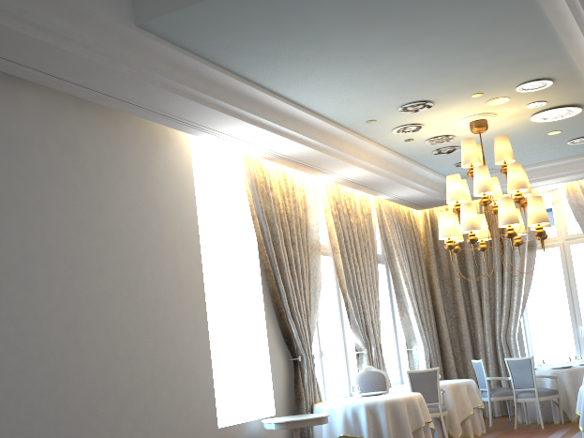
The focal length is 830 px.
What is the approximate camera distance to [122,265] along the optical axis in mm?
8190

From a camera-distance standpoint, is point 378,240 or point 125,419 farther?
point 378,240

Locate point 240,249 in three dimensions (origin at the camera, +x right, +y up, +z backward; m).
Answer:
(-0.68, -0.41, -10.90)

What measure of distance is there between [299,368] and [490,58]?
15.2 ft

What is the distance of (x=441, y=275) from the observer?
53.8ft

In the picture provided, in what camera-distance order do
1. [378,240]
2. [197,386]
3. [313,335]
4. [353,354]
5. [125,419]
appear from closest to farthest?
[125,419]
[197,386]
[313,335]
[353,354]
[378,240]

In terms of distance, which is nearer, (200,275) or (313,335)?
(200,275)

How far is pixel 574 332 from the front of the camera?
1542cm

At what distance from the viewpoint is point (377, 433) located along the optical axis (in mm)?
10252

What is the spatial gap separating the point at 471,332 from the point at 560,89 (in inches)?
268

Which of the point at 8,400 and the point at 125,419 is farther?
the point at 125,419

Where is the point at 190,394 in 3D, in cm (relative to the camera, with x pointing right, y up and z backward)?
(-109, -189, -885)

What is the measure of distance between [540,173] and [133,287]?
351 inches

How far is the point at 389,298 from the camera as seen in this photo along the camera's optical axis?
1533 centimetres

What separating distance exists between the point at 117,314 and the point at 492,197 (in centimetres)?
539

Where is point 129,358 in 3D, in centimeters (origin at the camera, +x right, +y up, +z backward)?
(-159, -137, -804)

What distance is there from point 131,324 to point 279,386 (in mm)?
3090

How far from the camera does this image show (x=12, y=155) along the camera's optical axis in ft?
23.3

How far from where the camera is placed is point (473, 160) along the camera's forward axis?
35.5 feet

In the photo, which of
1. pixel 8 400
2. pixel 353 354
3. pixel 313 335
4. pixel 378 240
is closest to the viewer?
pixel 8 400

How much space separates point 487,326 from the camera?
51.1 feet

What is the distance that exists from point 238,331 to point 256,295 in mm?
533

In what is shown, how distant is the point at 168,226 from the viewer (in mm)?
9040
